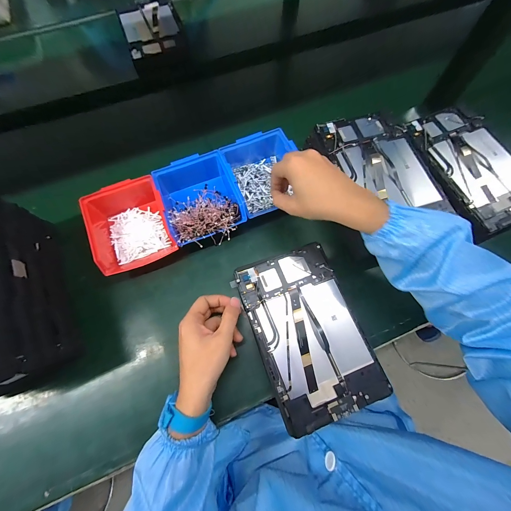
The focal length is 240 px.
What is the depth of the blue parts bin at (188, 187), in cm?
41.6
